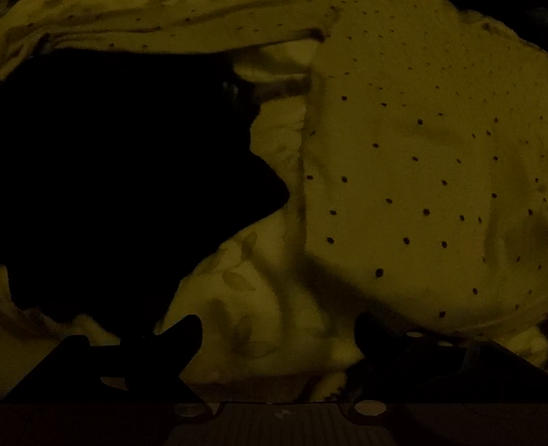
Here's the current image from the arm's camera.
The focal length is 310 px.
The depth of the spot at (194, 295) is 7.0 inches.
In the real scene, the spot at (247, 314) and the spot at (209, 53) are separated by 8.9 inches, point to point.
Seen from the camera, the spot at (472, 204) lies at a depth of 6.8 inches.
